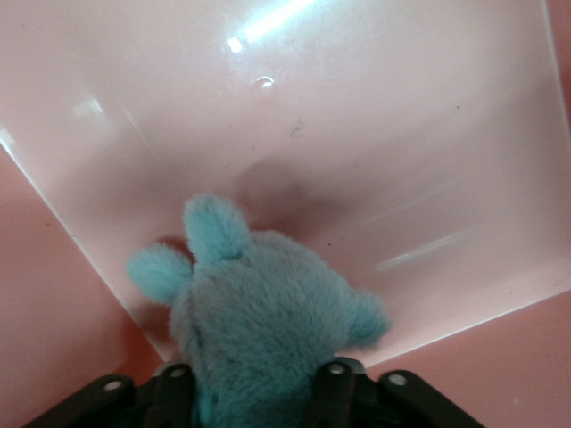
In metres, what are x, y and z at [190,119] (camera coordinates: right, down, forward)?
(-0.039, -0.039, 0.140)

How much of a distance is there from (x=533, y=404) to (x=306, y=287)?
10.9 centimetres

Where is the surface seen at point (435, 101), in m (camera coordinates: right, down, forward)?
(0.060, -0.046, 0.139)

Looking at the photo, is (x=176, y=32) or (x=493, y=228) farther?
(x=493, y=228)

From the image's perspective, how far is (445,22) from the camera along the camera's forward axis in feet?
0.425

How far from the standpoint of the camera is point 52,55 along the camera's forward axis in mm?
131

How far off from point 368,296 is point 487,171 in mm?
76

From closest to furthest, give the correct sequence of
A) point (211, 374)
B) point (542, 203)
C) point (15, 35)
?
point (211, 374)
point (15, 35)
point (542, 203)

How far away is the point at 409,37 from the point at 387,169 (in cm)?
5.2

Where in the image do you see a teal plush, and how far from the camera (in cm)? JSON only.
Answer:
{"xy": [264, 344], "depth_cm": 10.9}

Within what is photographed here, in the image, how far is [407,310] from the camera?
0.174 meters

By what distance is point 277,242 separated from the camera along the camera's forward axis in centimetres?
14.0

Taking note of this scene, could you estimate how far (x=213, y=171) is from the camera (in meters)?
0.148

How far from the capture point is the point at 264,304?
0.115m

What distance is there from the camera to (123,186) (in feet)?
0.490

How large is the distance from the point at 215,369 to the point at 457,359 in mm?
126

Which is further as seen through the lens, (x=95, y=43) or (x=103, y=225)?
(x=103, y=225)

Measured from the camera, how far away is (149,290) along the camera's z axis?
147 millimetres
